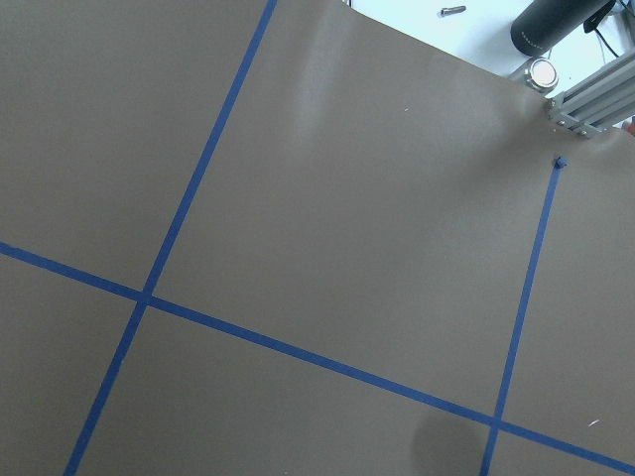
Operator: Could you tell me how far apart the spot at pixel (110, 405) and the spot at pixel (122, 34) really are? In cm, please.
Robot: Around 38.4 cm
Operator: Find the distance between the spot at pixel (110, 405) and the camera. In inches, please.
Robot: Around 17.3 in
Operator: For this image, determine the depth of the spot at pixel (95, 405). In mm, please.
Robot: Around 437 mm
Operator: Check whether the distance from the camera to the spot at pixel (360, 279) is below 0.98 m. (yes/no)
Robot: Yes
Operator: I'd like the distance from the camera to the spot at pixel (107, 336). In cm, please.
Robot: Around 44.8 cm
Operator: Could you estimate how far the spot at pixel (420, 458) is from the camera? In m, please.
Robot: Around 0.488 m
